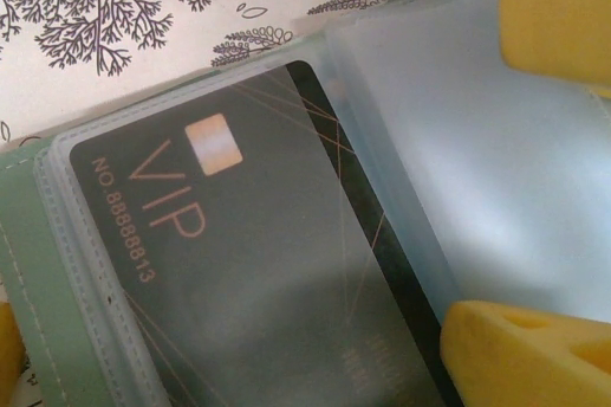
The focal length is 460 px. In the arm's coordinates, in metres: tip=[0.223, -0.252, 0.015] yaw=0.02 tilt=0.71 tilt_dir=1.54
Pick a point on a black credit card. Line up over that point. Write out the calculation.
Black credit card: at (249, 259)
Where the gripper would land: (249, 320)
Gap right in the image: about 0.000 m
Gap up in the image: about 0.012 m
Image right, in the arm's axes = (cos(yaw), sin(yaw)) = (cos(0.02), sin(0.02)) = (1.000, 0.020)
Image up, in the arm's axes = (-sin(yaw), cos(yaw)) = (-0.020, 1.000)
Move = gap right * image right + gap up * image up = 0.000 * (1.000, 0.020) + 0.012 * (-0.020, 1.000) = (0.000, 0.012) m
Goal = tip + move = (0.223, -0.252) + (0.000, 0.012) = (0.223, -0.240) m
Length of the move = sqrt(0.000^2 + 0.012^2) = 0.012 m
Lined up already (within 0.02 m)? 0.012 < 0.02, so yes
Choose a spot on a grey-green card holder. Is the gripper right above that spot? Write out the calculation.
Grey-green card holder: at (19, 259)
Where the gripper would land: (249, 320)
Gap right in the image: about -0.045 m
Gap up in the image: about 0.013 m
Image right, in the arm's axes = (cos(yaw), sin(yaw)) = (cos(0.02), sin(0.02)) = (1.000, 0.020)
Image up, in the arm's axes = (-sin(yaw), cos(yaw)) = (-0.020, 1.000)
Move = gap right * image right + gap up * image up = -0.045 * (1.000, 0.020) + 0.013 * (-0.020, 1.000) = (-0.045, 0.012) m
Goal = tip + move = (0.223, -0.252) + (-0.045, 0.012) = (0.178, -0.240) m
Length of the move = sqrt((-0.045)^2 + 0.012^2) = 0.047 m
Lined up (within 0.02 m)? 0.047 >= 0.02, so no
